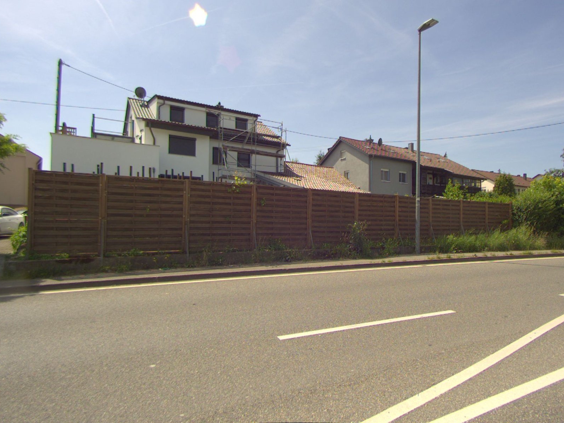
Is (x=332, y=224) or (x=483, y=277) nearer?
(x=483, y=277)

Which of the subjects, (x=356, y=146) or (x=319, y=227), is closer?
(x=319, y=227)

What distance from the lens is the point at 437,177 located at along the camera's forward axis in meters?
41.6

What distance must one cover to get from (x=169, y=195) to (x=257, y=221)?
2.53 meters

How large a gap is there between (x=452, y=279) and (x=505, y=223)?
422 inches

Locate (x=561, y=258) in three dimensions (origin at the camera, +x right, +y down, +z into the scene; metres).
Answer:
(9.78, 1.58, 11.59)

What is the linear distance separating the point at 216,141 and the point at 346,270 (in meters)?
19.9

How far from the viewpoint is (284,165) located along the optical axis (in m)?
27.2

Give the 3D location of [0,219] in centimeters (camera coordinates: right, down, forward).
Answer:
(-1275, 33, 1654)

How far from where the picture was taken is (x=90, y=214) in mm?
8190

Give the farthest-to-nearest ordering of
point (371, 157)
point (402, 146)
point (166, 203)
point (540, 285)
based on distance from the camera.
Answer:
point (402, 146) → point (371, 157) → point (166, 203) → point (540, 285)

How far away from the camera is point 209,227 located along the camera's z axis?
944 cm

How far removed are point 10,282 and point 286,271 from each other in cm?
540

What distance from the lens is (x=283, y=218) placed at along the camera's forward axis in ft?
34.3

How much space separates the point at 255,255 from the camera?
965 cm

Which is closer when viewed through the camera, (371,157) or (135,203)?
(135,203)

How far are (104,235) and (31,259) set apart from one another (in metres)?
1.40

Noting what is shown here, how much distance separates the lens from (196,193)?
9280mm

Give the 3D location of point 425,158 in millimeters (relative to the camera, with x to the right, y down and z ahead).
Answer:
(17160, -6079, 40395)

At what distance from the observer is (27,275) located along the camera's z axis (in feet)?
24.2

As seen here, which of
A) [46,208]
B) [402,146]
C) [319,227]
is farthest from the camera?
[402,146]

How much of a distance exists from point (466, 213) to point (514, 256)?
316 cm

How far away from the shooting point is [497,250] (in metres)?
12.6
